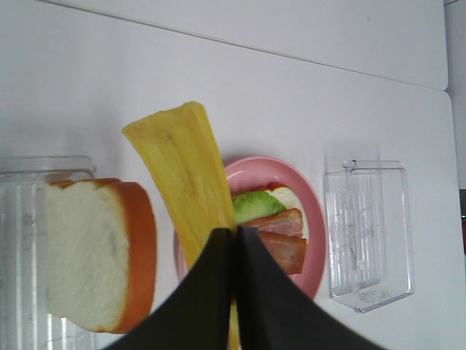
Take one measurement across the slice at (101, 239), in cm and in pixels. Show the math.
True size ≈ 9.6 cm
Edge pixels: (100, 179), (103, 331)
Size in the image = √((103 - 100)² + (331 - 179)²) = 152 px
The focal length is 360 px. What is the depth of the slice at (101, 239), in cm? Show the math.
Distance = focal length × true size / size in the image = 360 × 9.6 / 152 = 22.7 cm
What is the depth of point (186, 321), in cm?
6.8
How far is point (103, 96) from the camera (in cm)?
34.8
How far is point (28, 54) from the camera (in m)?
0.313
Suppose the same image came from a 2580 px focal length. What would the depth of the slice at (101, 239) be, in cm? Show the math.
Distance = focal length × true size / size in the image = 2580 × 9.6 / 152 = 162.9 cm
